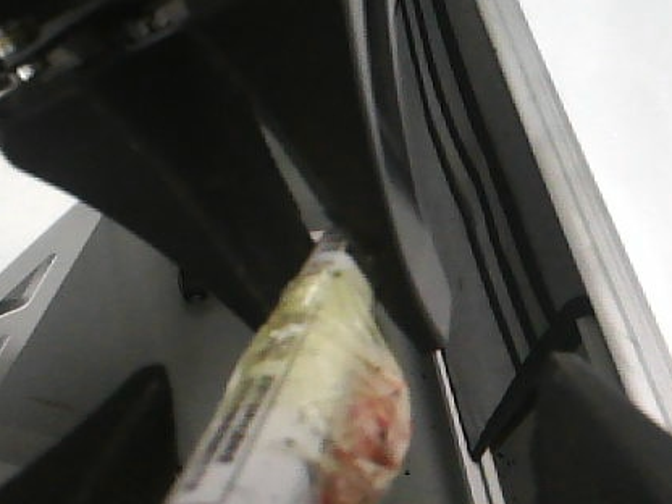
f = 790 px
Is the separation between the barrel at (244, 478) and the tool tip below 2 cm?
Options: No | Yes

No

